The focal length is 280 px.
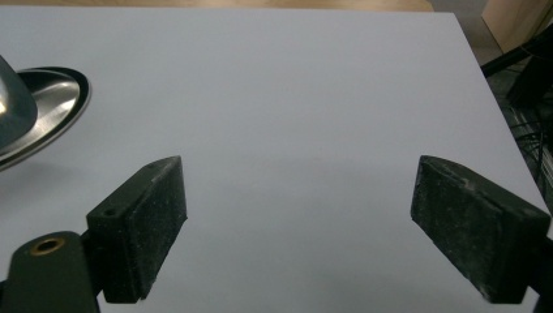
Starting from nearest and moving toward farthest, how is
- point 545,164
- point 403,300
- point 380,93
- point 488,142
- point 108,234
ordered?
1. point 108,234
2. point 403,300
3. point 488,142
4. point 380,93
5. point 545,164

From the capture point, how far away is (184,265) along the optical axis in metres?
0.149

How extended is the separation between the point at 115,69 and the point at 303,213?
254 mm

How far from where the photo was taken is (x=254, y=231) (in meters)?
0.159

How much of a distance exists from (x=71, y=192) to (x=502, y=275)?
227 mm

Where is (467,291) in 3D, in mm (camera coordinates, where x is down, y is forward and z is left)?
(62, 129, -88)

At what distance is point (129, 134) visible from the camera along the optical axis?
0.223m

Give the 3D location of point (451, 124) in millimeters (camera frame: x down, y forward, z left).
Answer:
(-22, 199, -124)

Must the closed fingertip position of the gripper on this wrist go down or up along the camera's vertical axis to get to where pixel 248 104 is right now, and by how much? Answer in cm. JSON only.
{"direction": "up", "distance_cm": 4.9}

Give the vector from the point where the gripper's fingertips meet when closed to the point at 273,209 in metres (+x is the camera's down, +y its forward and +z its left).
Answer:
(0.025, 0.055, 0.010)

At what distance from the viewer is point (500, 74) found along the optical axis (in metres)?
1.358

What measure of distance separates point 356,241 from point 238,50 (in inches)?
9.15

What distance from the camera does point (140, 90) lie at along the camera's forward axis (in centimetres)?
26.4

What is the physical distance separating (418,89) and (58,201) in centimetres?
27.5

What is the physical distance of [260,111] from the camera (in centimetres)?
22.7

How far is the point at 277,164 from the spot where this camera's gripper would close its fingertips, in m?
0.077

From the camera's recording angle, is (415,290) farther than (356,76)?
No

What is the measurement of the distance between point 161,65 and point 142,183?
251 mm

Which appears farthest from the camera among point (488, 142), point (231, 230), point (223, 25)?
point (223, 25)

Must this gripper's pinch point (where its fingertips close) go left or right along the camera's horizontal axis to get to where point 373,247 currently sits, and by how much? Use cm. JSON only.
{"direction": "right", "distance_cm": 4.2}

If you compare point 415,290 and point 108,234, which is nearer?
point 108,234

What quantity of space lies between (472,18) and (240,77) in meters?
2.228

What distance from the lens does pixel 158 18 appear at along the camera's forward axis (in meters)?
0.368

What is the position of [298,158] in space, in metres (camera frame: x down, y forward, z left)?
(0.002, 0.191, -0.015)

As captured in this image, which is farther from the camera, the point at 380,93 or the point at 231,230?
the point at 380,93

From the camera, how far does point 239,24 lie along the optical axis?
0.341 metres

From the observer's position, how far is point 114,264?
0.209ft
